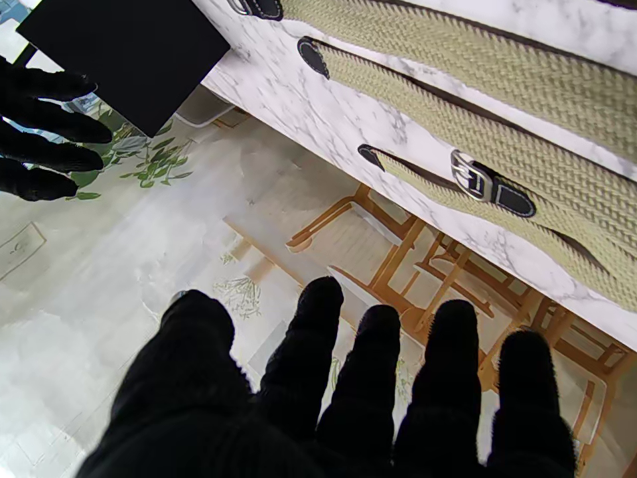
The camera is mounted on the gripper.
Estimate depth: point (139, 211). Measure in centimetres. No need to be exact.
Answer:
78 centimetres
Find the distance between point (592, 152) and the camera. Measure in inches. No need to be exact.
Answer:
7 inches
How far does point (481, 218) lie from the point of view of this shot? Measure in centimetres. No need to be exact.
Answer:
34 centimetres
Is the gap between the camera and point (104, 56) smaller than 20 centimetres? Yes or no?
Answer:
No
